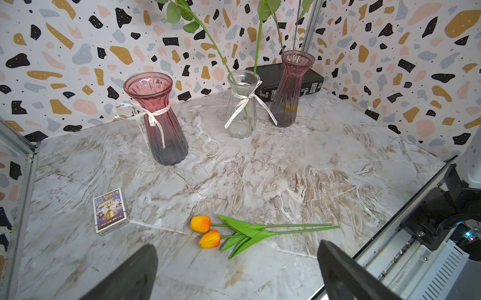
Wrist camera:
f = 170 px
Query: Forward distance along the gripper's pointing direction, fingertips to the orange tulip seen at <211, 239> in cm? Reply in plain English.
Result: About 17.5cm.
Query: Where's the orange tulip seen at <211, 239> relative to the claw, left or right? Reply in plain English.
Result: Easy: left.
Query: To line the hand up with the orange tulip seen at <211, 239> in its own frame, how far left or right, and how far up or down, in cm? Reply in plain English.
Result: You'd move 5.4cm left and 21.0cm down.
